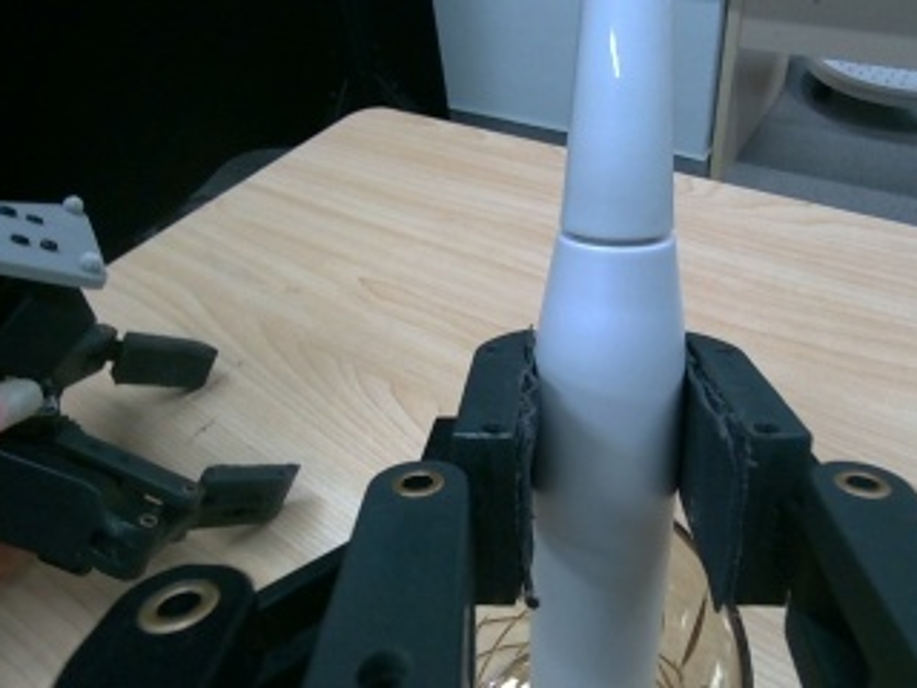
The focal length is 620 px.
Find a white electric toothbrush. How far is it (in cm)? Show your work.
Location: (608, 336)
Opposite edges: (537, 343), (683, 345)
Apparent size = √((683 − 537)² + (345 − 343)²) = 146 px
Actual size ≈ 2.2 cm
Depth = focal length × actual size / apparent size = 620 × 2.2 / 146 = 9.3 cm
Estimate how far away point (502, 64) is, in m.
1.486
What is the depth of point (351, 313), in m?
0.339
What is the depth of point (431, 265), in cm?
36.3
